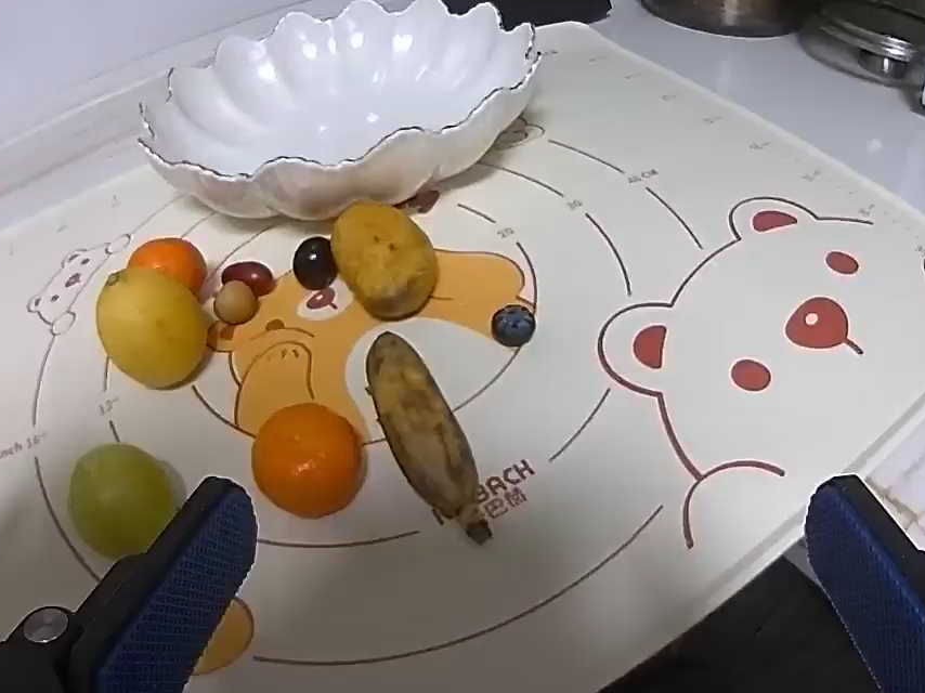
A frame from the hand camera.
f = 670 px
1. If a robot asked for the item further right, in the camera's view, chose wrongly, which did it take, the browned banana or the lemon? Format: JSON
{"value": "the lemon"}
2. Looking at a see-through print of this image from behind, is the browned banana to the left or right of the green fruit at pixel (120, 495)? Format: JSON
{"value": "left"}
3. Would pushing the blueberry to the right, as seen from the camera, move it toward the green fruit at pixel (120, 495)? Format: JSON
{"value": "no"}
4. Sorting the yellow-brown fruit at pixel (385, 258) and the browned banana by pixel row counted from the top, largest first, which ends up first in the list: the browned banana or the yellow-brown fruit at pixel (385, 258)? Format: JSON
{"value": "the browned banana"}
